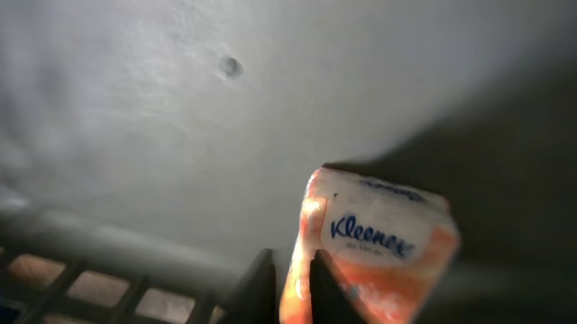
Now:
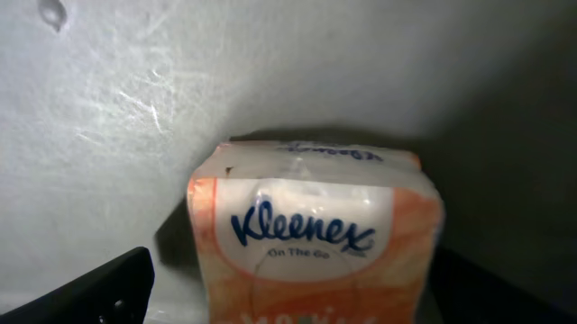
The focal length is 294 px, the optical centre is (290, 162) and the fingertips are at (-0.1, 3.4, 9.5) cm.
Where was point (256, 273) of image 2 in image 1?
[335, 254]
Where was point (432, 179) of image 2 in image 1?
[456, 220]
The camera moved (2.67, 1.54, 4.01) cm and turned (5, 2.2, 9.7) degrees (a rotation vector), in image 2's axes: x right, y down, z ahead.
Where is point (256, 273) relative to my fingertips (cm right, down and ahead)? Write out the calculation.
Same point in image 1: (335, 254)
Lens distortion: small
Without the rotation = (335, 254) rotated by (-5, -2.2, -9.7) degrees = (342, 274)
Parallax in x = 342 - 256 = 86 px
Pixels from centre = 342 - 290 = 52 px
Depth = (focal length · move right - pixels from centre · move ahead) / parallax = (294 · 2.67 - 52 · 4.01) / 86 = (784.98 - 208.52) / 86 = 576.46 / 86 = 6.7 cm
Right of the camera = (x - centre x) · depth / focal length = (256 - 290) · 6.7 / 294 = -0.8 cm
Down from the camera = (y - centre y) · depth / focal length = (273 - 162) · 6.7 / 294 = 2.5 cm
From the fingertips = (right, down, depth) - fingertips = (-0.8, 2.5, 6.7) - (-0.1, 3.4, 9.5) = (-0.7, -0.9, -2.8) cm
Between the fingers? no
